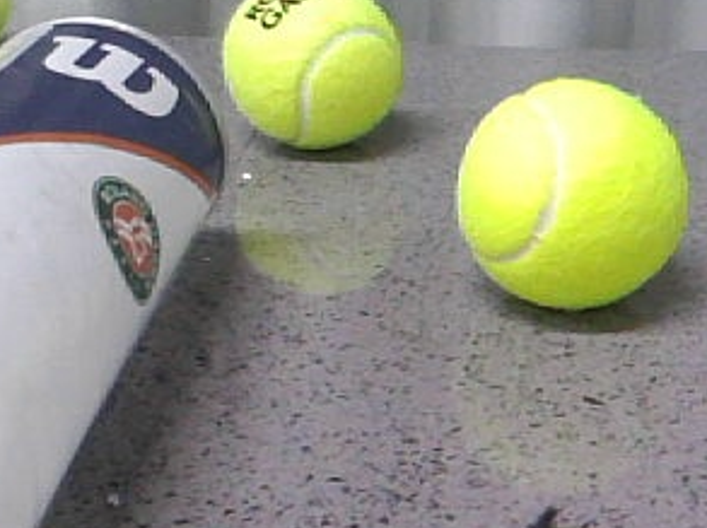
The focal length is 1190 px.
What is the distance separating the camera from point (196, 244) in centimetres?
39.1

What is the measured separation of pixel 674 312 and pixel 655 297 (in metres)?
0.010

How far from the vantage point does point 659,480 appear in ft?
0.868

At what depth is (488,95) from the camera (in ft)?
1.777

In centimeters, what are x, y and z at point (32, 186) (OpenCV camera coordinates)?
(-6.7, -1.6, 26.4)

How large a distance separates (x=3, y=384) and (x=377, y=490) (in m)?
0.086

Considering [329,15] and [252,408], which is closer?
[252,408]

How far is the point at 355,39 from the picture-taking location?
44.9 cm

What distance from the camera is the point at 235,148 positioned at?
474mm

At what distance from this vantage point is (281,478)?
0.272 meters

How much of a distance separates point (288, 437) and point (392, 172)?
0.601 feet

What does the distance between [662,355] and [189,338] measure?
0.129 meters

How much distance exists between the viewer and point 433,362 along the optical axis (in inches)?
12.50

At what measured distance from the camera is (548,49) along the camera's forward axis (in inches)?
24.13

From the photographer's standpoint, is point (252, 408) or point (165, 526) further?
point (252, 408)

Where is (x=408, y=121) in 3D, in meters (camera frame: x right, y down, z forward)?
(0.024, -0.060, 0.504)

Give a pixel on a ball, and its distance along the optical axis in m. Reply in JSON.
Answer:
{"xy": [573, 191], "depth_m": 0.313}

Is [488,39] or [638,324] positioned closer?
[638,324]
